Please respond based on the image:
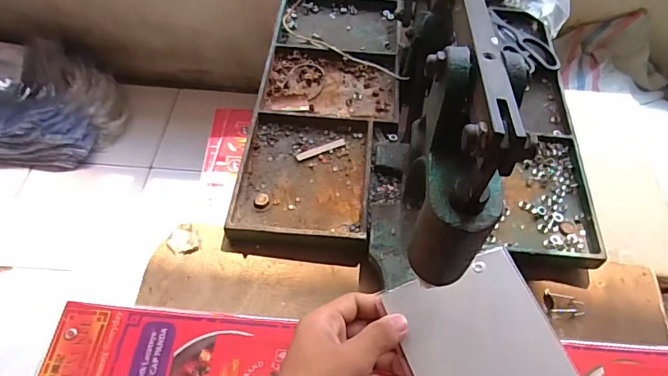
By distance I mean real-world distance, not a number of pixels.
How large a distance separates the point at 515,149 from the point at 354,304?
205 mm

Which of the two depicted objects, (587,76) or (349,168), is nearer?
(349,168)

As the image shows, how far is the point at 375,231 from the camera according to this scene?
42.3 centimetres

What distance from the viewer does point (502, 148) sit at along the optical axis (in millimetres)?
188

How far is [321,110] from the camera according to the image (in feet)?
1.733

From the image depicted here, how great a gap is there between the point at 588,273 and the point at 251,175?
1.153 ft

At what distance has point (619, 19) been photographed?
3.912 ft

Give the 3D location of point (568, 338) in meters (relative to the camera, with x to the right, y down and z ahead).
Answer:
(0.211, 0.135, 0.407)

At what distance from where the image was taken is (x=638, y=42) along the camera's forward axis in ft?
3.855

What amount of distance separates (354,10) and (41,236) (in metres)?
1.111

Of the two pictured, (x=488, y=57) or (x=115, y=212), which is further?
(x=115, y=212)

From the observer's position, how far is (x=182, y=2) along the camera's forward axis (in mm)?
1369

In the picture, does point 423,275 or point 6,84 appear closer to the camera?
point 423,275

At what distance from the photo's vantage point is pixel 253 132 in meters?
0.499

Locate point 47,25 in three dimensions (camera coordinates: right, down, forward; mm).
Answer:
(-886, -508, 1471)

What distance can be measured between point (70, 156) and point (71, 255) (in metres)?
0.311

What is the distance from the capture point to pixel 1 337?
1155mm

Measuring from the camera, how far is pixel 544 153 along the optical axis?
49.1 cm

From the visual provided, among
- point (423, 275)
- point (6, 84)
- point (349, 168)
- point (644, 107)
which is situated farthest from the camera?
point (6, 84)

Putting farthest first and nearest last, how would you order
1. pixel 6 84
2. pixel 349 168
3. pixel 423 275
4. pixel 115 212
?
pixel 6 84, pixel 115 212, pixel 349 168, pixel 423 275

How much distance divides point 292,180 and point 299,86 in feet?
0.441

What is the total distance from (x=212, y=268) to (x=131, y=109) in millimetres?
1224

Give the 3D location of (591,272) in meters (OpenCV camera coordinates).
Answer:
(0.255, 0.084, 0.445)
